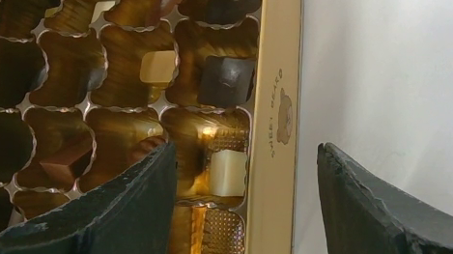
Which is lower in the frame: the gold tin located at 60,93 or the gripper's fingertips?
The gripper's fingertips

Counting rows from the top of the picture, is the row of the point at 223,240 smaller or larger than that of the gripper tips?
Larger

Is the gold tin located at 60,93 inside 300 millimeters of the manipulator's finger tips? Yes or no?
Yes

